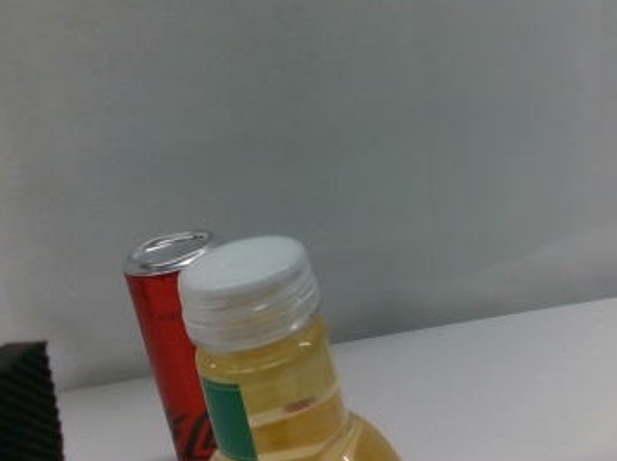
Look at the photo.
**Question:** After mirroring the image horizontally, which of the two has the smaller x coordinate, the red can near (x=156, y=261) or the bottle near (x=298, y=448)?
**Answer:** the bottle

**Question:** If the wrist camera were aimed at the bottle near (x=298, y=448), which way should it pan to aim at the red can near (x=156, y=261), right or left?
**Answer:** left

